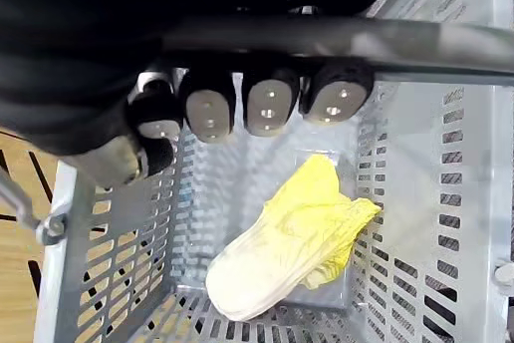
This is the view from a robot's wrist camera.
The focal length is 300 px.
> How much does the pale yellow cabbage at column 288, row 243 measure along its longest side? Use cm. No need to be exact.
17 centimeters
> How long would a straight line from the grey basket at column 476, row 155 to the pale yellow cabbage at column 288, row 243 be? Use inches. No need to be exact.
7 inches
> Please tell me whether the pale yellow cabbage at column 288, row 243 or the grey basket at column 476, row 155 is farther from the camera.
The pale yellow cabbage
